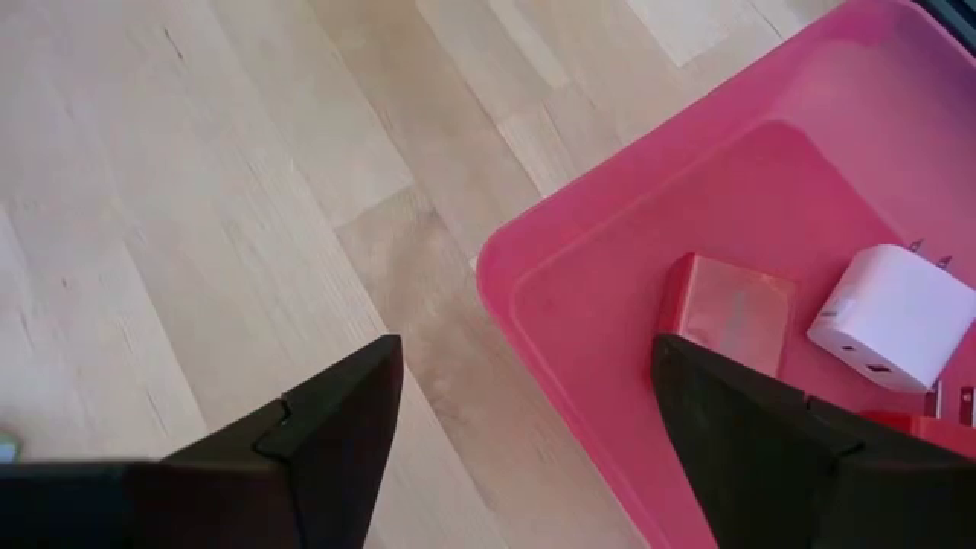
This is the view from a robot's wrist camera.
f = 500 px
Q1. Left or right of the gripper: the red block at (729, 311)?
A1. right

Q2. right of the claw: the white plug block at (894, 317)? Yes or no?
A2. yes

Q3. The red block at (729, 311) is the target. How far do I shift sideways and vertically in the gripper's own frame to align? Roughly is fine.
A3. 8 cm right, 3 cm down

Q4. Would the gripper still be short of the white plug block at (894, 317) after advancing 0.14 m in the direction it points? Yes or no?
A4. no

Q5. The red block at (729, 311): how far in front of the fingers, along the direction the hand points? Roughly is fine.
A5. approx. 8 cm

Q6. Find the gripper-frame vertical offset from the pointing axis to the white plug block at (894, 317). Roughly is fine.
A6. 3 cm down

